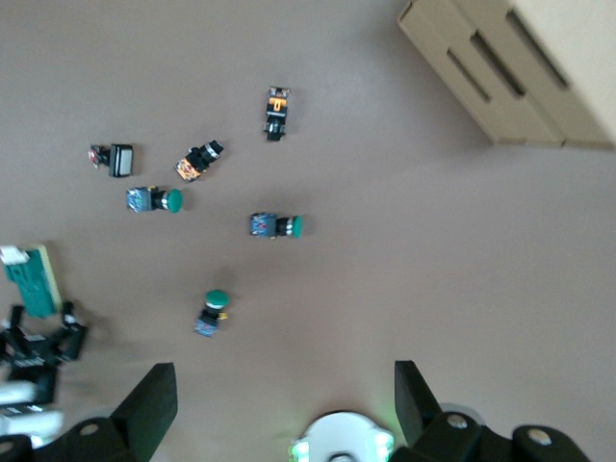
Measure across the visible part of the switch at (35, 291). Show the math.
True span ~ 12.7 cm
Edges: (21, 248), (44, 317)
Span in pixels = sqrt((44 - 21)**2 + (317 - 248)**2) = 73 px
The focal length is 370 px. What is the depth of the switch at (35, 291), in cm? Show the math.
Depth = focal length * true span / span in pixels = 370 * 12.7 / 73 = 64.4 cm
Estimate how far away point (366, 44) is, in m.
0.545
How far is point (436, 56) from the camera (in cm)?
51.7
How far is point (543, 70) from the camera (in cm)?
34.4
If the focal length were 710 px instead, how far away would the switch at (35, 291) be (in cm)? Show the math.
Depth = focal length * true span / span in pixels = 710 * 12.7 / 73 = 123.5 cm
